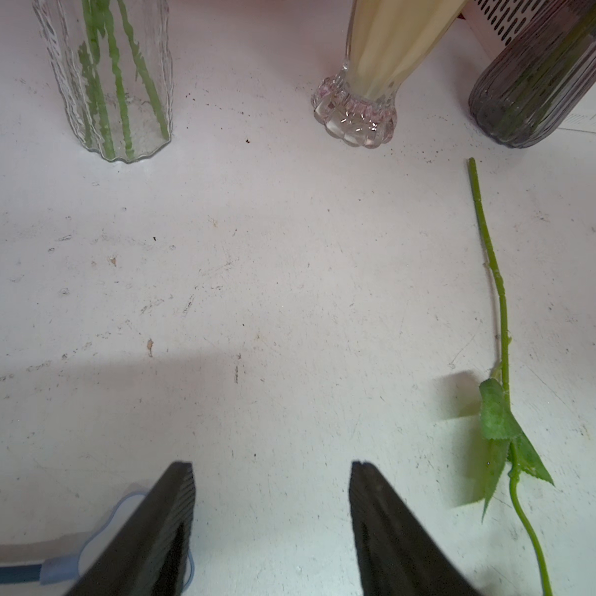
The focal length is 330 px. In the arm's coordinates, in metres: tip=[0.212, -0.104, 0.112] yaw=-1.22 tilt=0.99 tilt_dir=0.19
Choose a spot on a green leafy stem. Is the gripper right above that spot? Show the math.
Green leafy stem: pixel (511, 445)
Spot straight below the gripper: (227, 484)
Error right in the image ≈ 0.182 m
Error up in the image ≈ 0.018 m
Image right, in the arm's axes = (cos(yaw), sin(yaw)) = (cos(-1.22), sin(-1.22)) = (0.344, -0.939)
Image up, in the arm's axes = (-sin(yaw), cos(yaw)) = (0.939, 0.344)
Move = error right × image right + error up × image up = 0.182 × (0.344, -0.939) + 0.018 × (0.939, 0.344) = (0.080, -0.165) m
Target = tip + move = (0.212, -0.104) + (0.080, -0.165) = (0.292, -0.269) m
Distance to move = √(0.080² + (-0.165)²) = 0.183 m
Lined up (within 0.02 m)? 0.183 ≥ 0.02, so no
